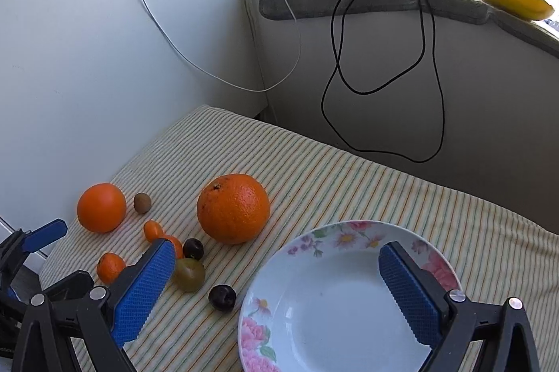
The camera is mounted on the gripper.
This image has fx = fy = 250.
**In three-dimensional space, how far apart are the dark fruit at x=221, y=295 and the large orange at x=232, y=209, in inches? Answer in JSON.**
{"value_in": 3.1}

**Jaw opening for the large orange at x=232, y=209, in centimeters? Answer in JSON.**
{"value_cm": 7.0}

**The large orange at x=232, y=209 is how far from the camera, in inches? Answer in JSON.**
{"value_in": 8.4}

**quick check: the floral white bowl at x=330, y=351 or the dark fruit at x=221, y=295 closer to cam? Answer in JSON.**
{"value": "floral white bowl"}

